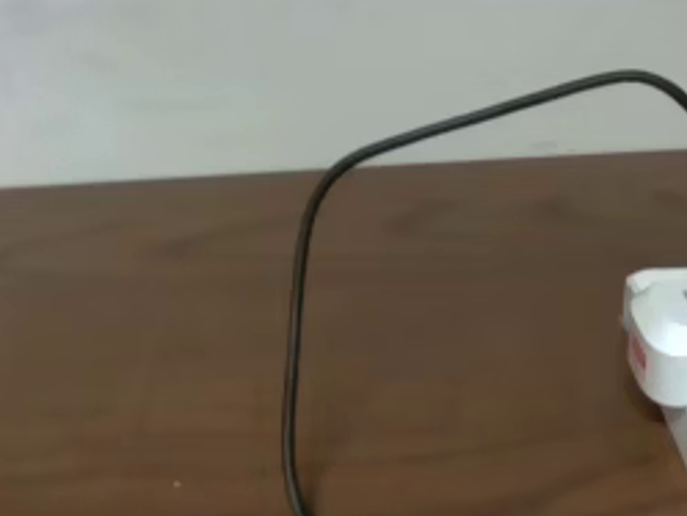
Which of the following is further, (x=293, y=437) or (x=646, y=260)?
(x=646, y=260)

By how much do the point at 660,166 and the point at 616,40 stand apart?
0.087m

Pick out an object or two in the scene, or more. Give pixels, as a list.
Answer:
- cable [293,360]

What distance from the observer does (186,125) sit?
24.08 inches

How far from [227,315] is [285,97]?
0.189m

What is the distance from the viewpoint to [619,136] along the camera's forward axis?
607 mm

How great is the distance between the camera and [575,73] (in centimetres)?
58.3

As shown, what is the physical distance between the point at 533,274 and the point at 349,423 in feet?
0.478

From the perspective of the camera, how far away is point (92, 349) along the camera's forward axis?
451 mm

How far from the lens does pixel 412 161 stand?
0.616 meters

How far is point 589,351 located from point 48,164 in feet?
1.303

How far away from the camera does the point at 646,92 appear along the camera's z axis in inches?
23.30

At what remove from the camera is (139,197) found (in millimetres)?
608

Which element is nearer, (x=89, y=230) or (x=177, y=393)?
(x=177, y=393)

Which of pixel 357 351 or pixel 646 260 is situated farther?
pixel 646 260

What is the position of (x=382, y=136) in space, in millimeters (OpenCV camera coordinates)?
(28, -81, 610)

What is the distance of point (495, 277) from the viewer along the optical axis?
0.470 m

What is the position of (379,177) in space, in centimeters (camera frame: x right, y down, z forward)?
(2.6, -5.3, 60.1)
